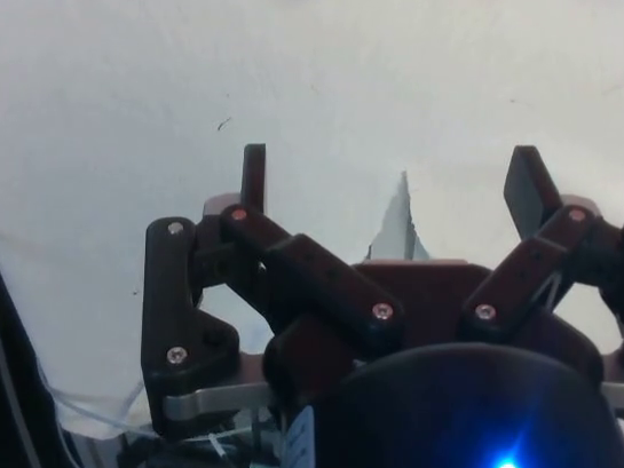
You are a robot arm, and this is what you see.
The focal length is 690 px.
> Would you say the spot at 455,94 lies more than 40 inches from where the camera is?
No.
> Figure out whether the spot at 238,447 or the spot at 399,255 is nearer the camera.
spot at 399,255
> How far from the camera would you say the spot at 597,52 is? Give it in inches. Leave out the unit.
20.5
> Estimate the camera's range to the spot at 155,15. Give it in inches. Leave out the unit.
19.7
